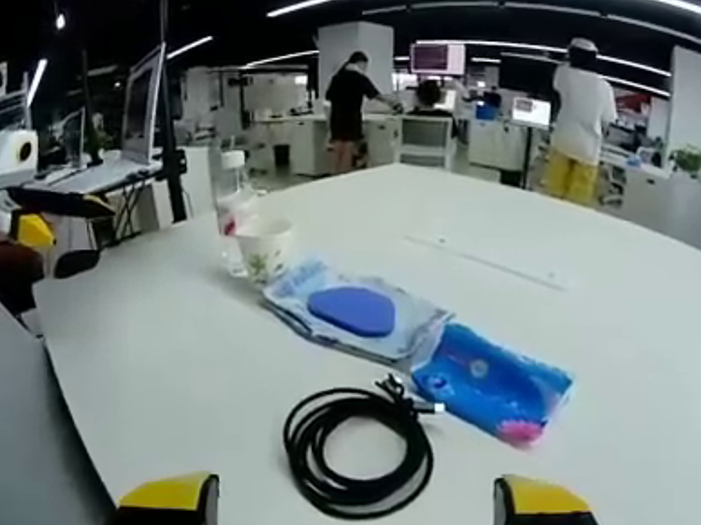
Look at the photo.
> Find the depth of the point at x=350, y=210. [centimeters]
83 centimeters
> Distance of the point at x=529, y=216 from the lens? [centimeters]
83 centimeters
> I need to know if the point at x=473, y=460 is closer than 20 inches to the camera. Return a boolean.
True
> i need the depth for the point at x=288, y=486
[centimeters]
24 centimeters
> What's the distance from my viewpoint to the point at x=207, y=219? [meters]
0.80 meters
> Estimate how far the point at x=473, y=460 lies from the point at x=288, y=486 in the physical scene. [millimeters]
143 millimeters
